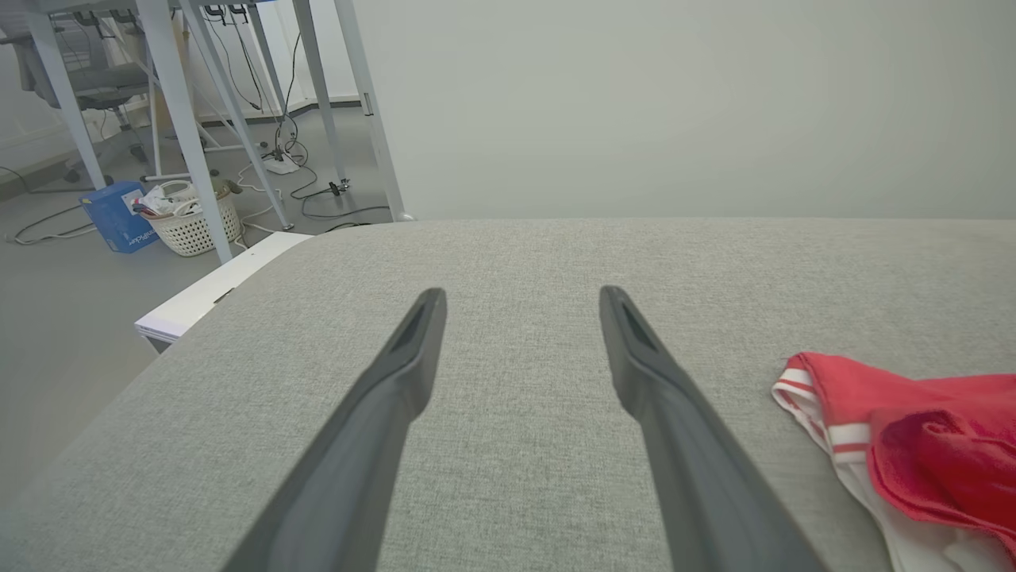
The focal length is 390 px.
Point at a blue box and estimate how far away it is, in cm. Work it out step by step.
Pixel: (119, 226)
Edge pixels: (107, 186), (139, 249)
Apparent size = √((139 − 107)² + (249 − 186)²) = 71 px
Physical size ≈ 22.8 cm
Depth = focal length × physical size ÷ apparent size = 390 × 22.8 ÷ 71 = 125.2 cm
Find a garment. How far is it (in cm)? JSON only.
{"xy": [914, 429], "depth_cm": 15.8}
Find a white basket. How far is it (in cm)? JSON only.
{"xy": [191, 226], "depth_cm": 117.2}
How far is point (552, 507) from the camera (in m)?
0.177
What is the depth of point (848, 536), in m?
0.153
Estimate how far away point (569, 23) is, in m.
0.506
